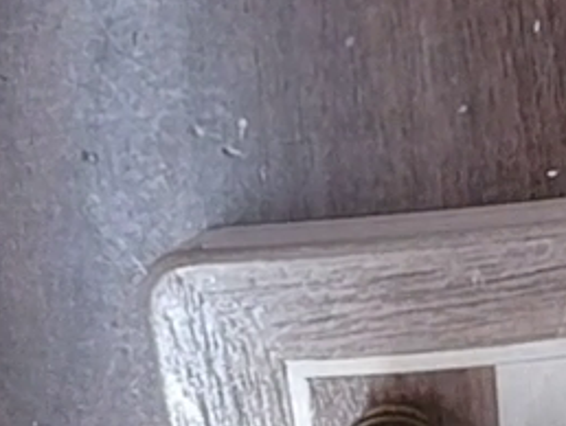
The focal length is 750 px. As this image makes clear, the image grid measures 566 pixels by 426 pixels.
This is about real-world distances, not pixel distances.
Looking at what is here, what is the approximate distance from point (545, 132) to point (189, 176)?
68mm

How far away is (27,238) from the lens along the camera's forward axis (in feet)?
0.502

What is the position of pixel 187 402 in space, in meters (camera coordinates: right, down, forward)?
(-0.016, 0.032, 0.124)

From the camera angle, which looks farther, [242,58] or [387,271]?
[242,58]

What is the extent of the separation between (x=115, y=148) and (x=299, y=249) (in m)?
0.049

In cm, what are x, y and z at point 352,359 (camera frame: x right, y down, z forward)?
(1.1, 2.3, 11.7)

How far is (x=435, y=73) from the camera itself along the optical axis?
132 mm

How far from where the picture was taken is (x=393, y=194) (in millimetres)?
137

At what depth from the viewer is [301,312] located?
4.62 inches

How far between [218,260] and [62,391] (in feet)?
0.205

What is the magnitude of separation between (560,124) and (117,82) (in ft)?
0.280

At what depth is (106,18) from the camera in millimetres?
142

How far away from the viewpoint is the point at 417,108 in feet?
0.438

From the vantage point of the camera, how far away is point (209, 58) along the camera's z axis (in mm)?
140

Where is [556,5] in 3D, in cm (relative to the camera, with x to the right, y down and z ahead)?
(5.0, -3.7, 12.6)

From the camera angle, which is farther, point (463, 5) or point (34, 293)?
point (34, 293)

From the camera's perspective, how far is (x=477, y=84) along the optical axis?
13.1cm

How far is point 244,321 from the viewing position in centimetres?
12.0

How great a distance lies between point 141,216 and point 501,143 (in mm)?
71

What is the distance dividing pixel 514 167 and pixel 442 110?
0.056 feet

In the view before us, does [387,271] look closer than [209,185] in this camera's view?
Yes
